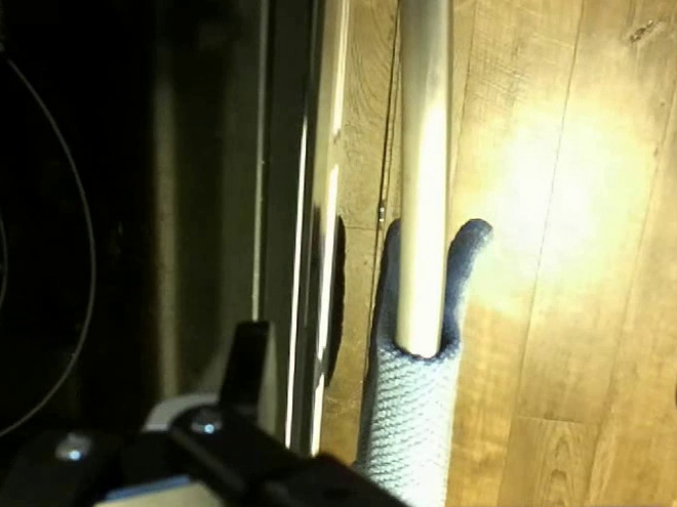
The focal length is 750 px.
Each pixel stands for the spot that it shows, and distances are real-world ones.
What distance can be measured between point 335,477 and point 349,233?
1.165 metres

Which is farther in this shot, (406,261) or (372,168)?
(372,168)

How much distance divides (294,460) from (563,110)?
44.80 inches

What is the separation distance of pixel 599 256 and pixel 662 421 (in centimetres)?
33.0

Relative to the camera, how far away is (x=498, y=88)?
1.159 m

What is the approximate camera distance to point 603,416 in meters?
1.309

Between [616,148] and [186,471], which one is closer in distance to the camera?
[186,471]

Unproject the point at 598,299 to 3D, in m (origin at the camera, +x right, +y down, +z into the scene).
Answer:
(0.431, 0.077, 1.244)

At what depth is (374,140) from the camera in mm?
1199

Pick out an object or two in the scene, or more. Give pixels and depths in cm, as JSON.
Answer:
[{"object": "grey-blue towel", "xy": [407, 421], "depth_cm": 39.1}]

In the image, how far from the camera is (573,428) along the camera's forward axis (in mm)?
1325

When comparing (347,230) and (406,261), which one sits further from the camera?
(347,230)

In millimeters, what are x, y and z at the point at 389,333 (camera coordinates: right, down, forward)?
(27, 42, 396)

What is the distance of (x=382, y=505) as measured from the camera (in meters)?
0.089

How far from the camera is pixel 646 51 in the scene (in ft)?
3.650

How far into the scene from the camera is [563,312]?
1.259 metres

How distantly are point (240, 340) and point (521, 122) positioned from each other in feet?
3.582

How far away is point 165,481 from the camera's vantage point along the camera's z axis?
0.111m
